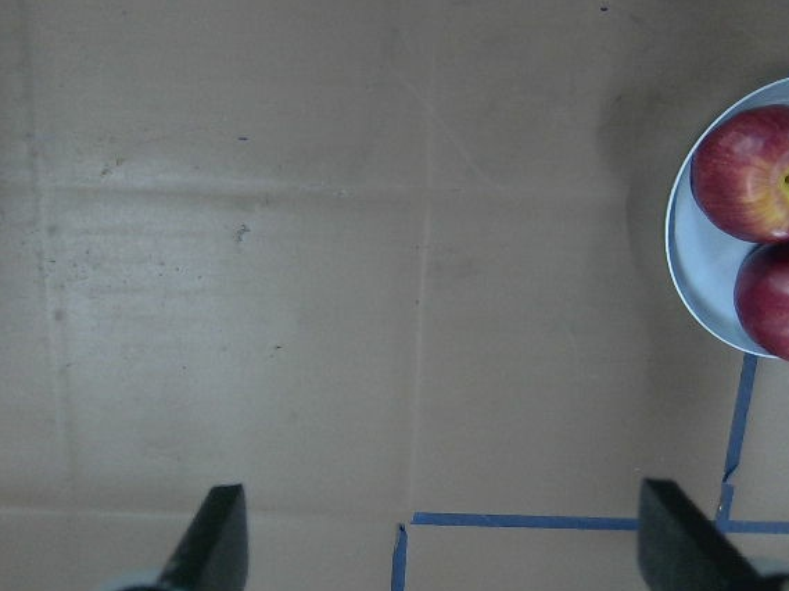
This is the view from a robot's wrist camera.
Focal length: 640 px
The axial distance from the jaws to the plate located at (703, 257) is 27.2 centimetres.
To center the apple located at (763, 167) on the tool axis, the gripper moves 18.9 centimetres right and 9.2 centimetres up.
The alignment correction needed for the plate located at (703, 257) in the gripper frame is 19.2 centimetres right and 3.6 centimetres up.
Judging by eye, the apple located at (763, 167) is 35.1 centimetres from the camera.
